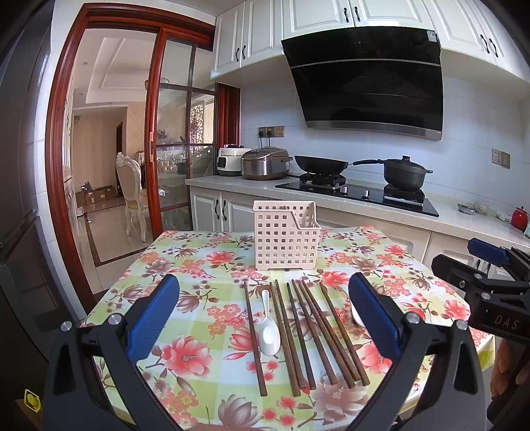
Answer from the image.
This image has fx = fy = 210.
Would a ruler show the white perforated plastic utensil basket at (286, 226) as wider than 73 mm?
Yes
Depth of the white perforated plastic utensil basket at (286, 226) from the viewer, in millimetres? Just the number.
434
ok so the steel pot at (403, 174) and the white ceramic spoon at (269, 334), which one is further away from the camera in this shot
steel pot
